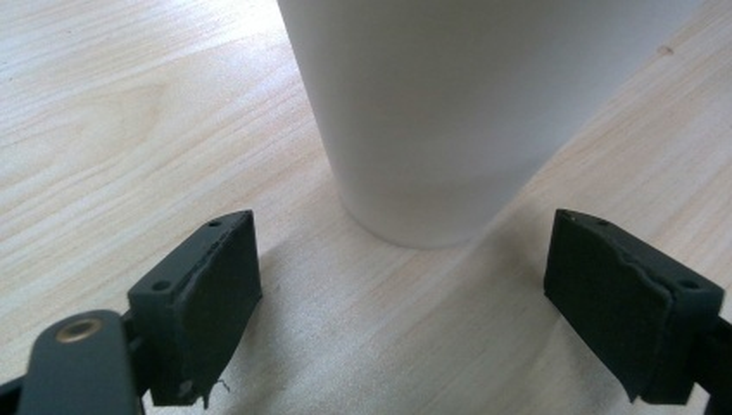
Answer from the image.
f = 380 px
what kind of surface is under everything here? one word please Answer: wood
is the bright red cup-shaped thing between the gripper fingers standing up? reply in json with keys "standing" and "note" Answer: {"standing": true, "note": "it's white, not bright red"}
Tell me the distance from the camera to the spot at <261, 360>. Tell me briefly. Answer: Maybe 97 mm.
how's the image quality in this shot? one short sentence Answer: it's a bit soft and grainy, but everything is easy to make out.
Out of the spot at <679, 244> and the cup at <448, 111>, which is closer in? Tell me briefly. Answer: That's the cup at <448, 111>.
